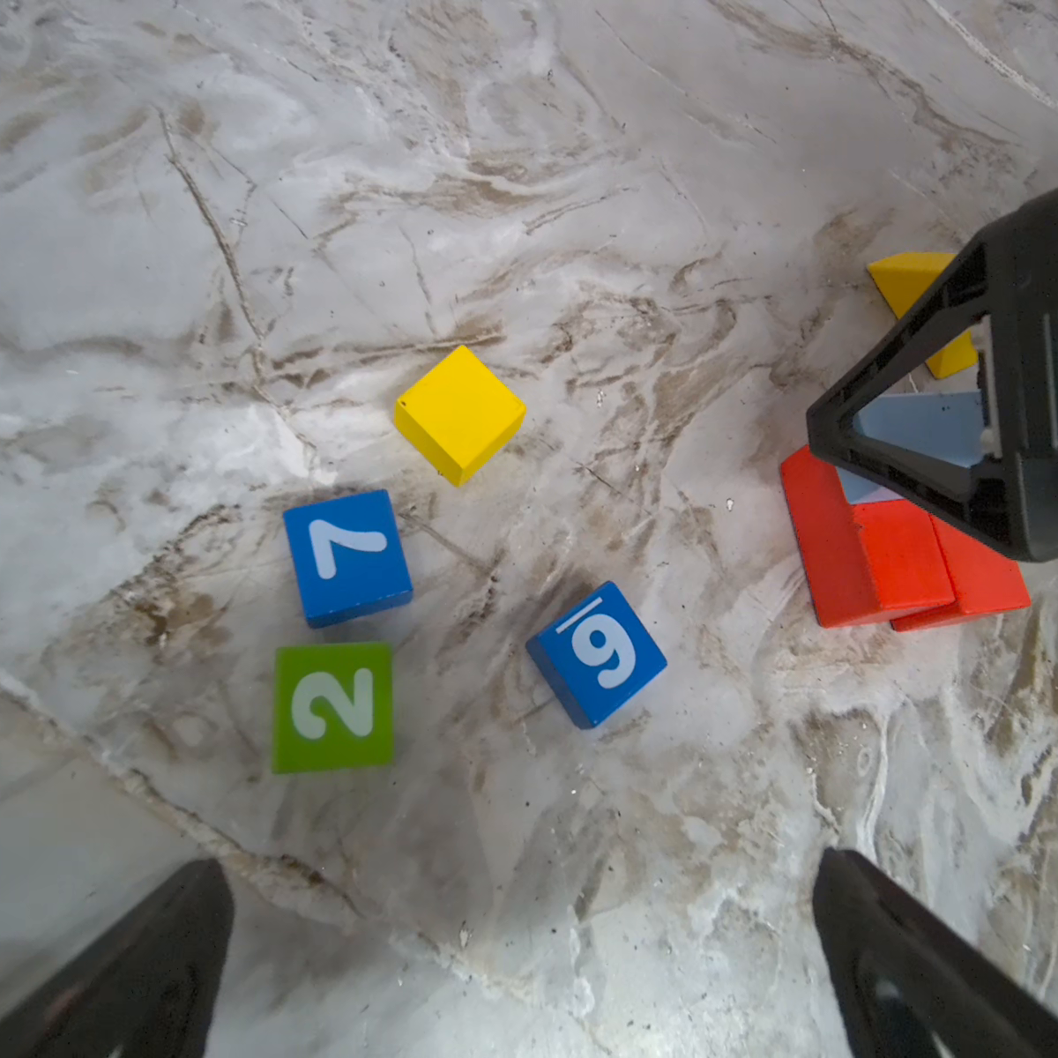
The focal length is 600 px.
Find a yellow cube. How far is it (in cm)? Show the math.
Position in the image: (458, 413)
Edges: (422, 378), (495, 452)
Size in pixels = √((495 − 422)² + (452 − 378)²) = 104 px
Physical size ≈ 3.2 cm
Depth = focal length × physical size ÷ size in pixels = 600 × 3.2 ÷ 104 = 18.5 cm
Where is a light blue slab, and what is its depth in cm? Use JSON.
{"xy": [934, 424], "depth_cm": 18.9}
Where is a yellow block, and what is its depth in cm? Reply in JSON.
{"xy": [904, 273], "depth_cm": 25.5}
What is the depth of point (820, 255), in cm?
26.6
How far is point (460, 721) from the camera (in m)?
0.176
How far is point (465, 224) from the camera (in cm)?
22.6
